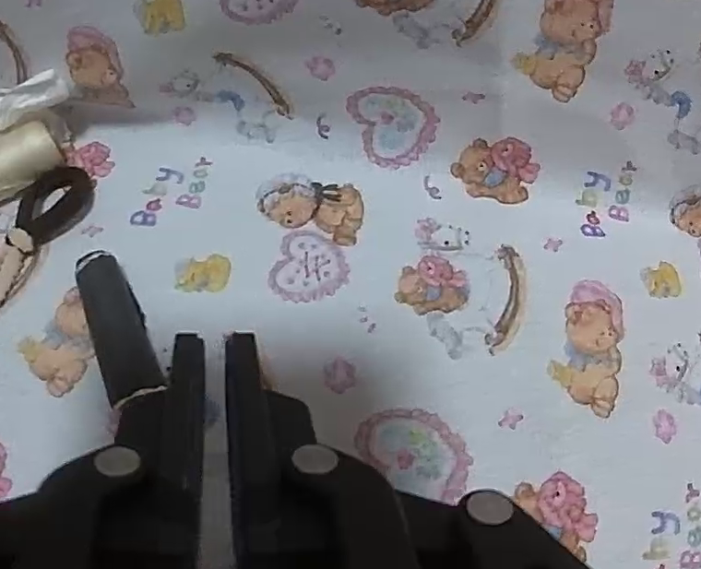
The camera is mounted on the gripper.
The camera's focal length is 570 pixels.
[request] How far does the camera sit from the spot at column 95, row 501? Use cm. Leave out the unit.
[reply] 6.9
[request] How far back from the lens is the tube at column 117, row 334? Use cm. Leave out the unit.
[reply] 15.5
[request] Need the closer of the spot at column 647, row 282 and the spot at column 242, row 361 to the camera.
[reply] spot at column 242, row 361
